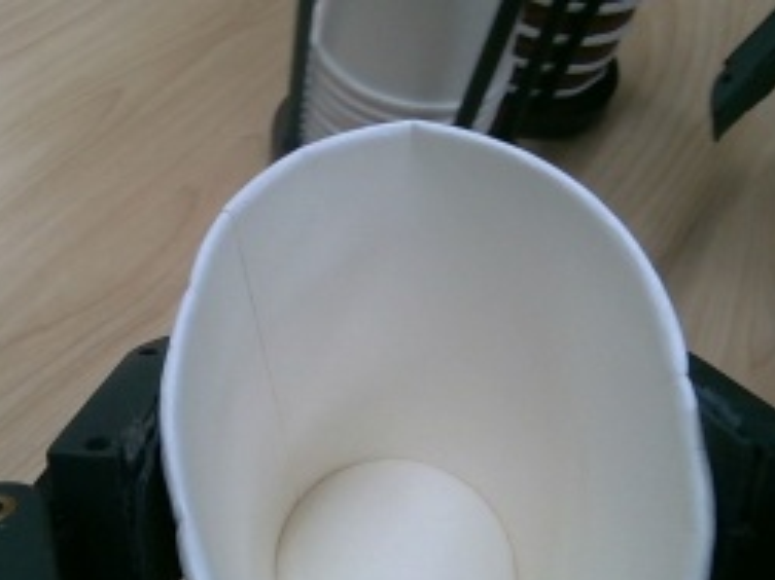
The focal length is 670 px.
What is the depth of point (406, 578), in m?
0.135
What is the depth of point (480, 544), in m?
0.136
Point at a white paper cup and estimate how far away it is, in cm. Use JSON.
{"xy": [433, 455], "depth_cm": 14.6}
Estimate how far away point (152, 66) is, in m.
0.303
